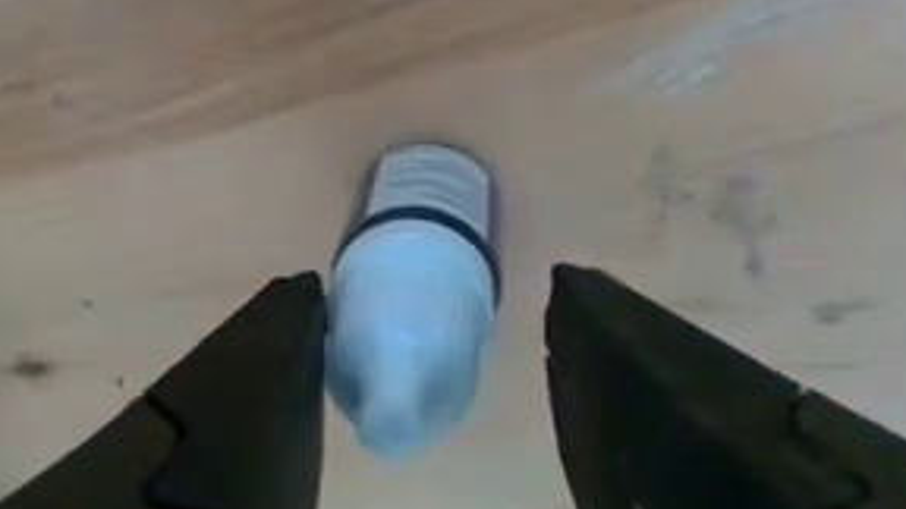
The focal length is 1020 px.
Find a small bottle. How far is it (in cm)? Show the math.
Location: (419, 259)
Edge pixels: (331, 296), (494, 306)
Apparent size = sqrt((494 - 331)^2 + (306 - 296)^2) = 163 px
Actual size ≈ 1.6 cm
Depth = focal length * actual size / apparent size = 1020 * 1.6 / 163 = 10.0 cm
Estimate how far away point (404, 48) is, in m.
0.12
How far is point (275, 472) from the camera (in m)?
0.07
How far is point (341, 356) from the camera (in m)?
0.10
